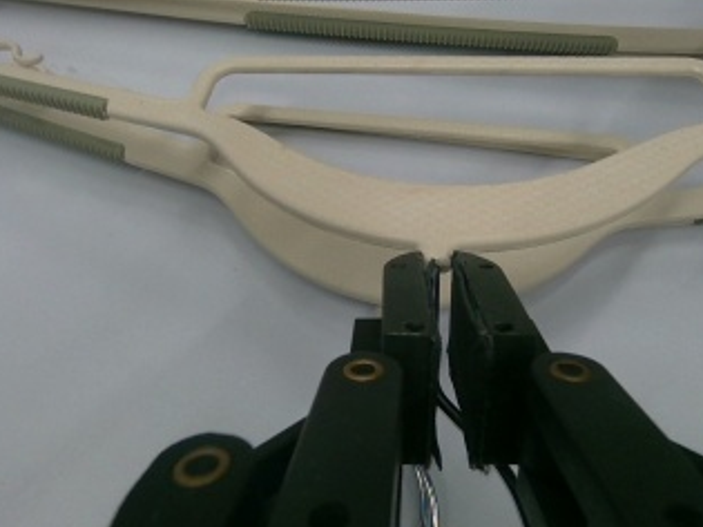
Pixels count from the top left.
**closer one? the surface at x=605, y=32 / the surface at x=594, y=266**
surface at x=594, y=266

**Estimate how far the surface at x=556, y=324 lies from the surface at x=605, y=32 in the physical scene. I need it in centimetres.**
12.3

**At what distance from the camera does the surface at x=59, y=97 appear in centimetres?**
16.4

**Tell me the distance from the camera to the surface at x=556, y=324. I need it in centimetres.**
14.7

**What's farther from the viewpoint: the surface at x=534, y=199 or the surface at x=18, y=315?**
surface at x=18, y=315

